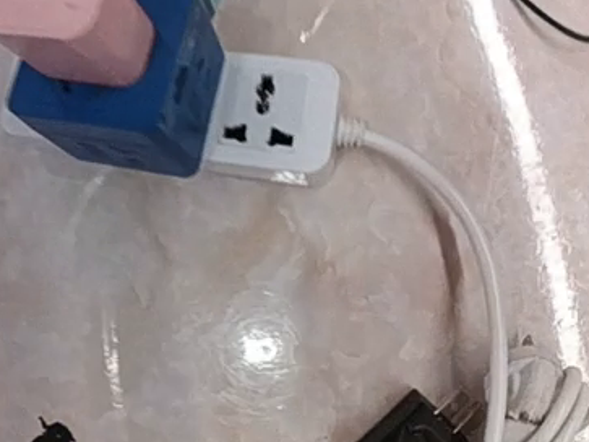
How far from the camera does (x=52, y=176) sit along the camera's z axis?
0.905 ft

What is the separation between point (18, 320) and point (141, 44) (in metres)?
0.18

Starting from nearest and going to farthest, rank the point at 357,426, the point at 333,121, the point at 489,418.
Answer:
the point at 489,418, the point at 333,121, the point at 357,426

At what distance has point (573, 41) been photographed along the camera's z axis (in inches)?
9.95

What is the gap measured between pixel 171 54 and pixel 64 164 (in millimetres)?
128

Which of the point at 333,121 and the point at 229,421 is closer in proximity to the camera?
the point at 333,121

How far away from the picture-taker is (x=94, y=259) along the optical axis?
0.27 m

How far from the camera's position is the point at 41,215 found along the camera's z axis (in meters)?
0.28

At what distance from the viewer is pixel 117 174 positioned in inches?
10.71

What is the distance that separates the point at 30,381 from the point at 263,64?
0.20m

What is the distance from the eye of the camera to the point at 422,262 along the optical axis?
254 mm

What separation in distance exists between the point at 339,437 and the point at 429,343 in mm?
59

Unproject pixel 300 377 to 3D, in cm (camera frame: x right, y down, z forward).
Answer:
(0.4, 7.1, 25.6)

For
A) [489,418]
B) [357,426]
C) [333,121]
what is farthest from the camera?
[357,426]

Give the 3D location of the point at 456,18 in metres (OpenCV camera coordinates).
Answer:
(0.081, -0.096, 0.260)

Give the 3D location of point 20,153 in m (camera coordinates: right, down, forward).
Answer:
(-0.145, -0.035, 0.279)

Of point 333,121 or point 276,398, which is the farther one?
point 276,398

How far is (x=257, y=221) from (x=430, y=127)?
91 millimetres

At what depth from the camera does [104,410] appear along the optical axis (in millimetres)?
265

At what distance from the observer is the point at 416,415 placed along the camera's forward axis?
0.23 m

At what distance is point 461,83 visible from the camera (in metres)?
0.26

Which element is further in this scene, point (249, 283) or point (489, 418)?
point (249, 283)

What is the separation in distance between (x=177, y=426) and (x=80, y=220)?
113mm
